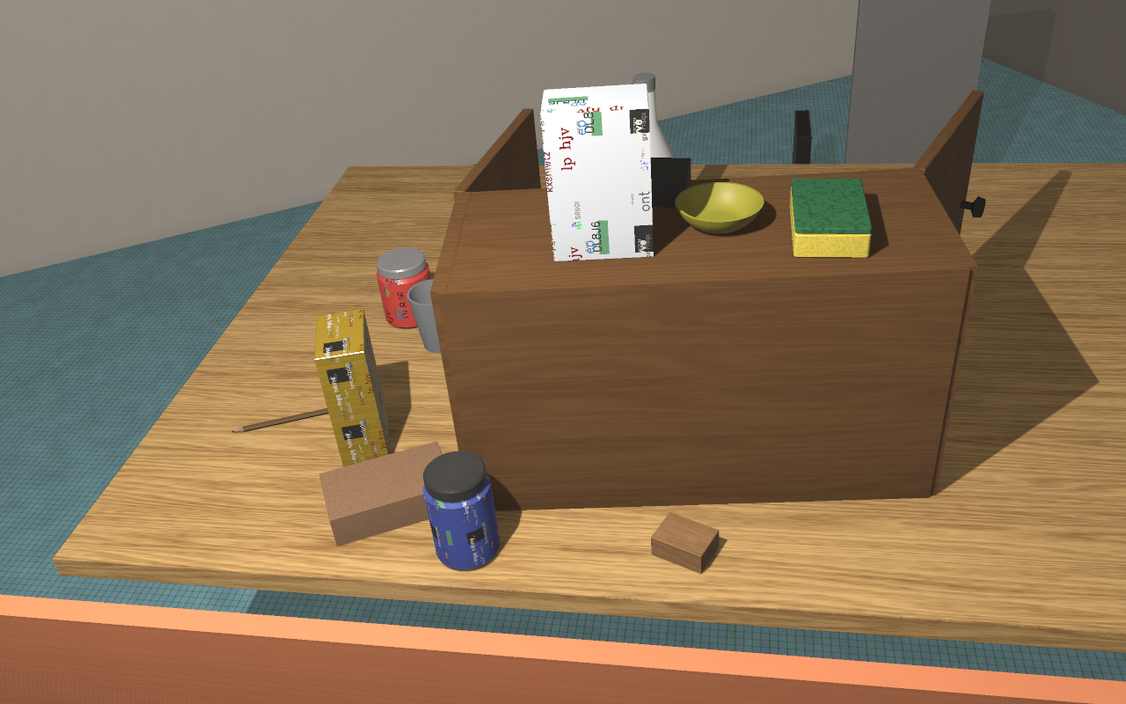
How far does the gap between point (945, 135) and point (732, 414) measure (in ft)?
1.421

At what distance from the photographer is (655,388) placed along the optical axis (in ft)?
3.342

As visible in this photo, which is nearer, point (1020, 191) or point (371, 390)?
point (371, 390)

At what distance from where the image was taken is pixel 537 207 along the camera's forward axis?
3.594 ft

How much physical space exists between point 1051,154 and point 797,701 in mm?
3519

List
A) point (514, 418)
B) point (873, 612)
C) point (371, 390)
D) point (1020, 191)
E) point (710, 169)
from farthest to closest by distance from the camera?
point (710, 169)
point (1020, 191)
point (371, 390)
point (514, 418)
point (873, 612)

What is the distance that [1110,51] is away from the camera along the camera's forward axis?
12.783ft

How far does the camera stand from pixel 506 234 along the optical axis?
3.445 ft

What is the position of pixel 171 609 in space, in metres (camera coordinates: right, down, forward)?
(-0.310, 0.204, 0.799)

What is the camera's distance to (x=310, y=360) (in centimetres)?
139.9

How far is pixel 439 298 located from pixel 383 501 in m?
0.260

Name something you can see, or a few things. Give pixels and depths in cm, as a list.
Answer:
- box (352, 386): 113.6 cm
- jar (398, 282): 139.6 cm

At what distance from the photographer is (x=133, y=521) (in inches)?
45.58

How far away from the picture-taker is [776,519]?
3.548ft

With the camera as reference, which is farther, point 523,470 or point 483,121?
point 483,121

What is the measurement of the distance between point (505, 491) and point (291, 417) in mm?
339

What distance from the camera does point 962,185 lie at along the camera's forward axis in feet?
4.269

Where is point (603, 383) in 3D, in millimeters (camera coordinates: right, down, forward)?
(41, 31, 1017)
